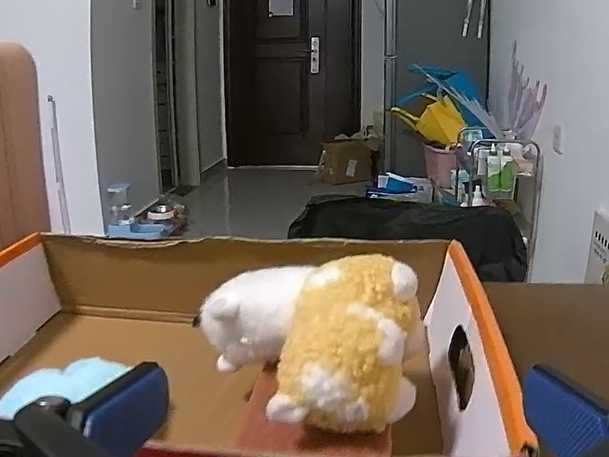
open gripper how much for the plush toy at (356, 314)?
5.3 cm

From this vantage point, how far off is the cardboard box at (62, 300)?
40.4 cm

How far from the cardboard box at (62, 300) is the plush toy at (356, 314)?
29.5 cm

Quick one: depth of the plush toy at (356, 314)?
23.1 cm

